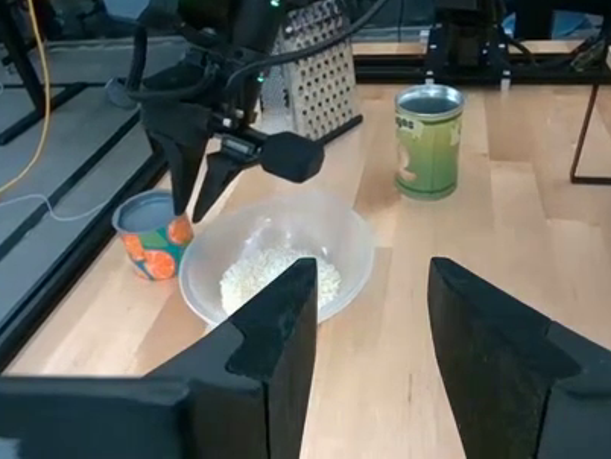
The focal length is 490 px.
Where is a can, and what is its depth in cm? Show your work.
Position in the image: (429, 142)
Edge pixels: (429, 84), (429, 196)
Size in pixels = 196 - 84 = 112 px
Actual size ≈ 11.5 cm
Depth = focal length · actual size / size in pixels = 490 · 11.5 / 112 = 50.3 cm
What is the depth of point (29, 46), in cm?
295.8
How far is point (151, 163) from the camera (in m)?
0.60
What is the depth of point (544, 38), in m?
0.98
